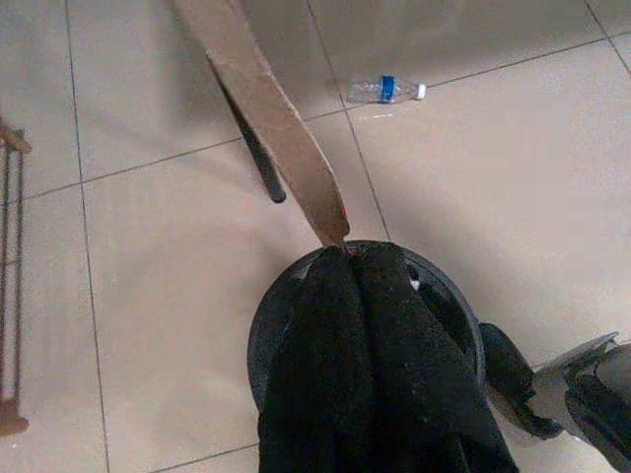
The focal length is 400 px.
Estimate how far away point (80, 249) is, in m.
0.722
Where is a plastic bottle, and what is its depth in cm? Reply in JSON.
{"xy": [386, 89], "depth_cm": 73.7}
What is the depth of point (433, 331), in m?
0.065
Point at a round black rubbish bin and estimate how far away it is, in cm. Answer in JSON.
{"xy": [439, 291], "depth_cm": 46.0}
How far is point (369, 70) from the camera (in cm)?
78.2
